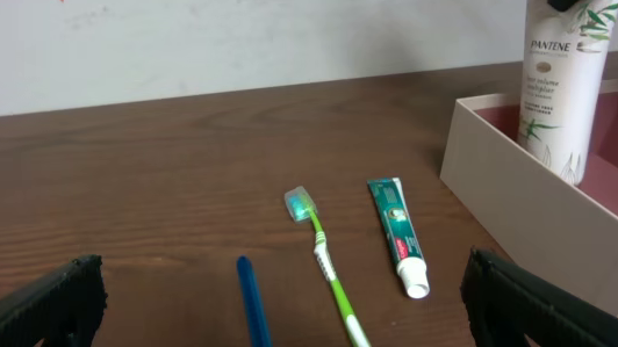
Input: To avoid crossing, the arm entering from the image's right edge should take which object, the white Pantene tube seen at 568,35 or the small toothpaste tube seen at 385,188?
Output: the white Pantene tube
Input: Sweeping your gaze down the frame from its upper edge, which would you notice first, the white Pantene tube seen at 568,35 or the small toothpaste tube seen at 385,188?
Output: the white Pantene tube
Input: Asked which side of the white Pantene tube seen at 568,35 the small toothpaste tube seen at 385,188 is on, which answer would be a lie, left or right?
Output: right
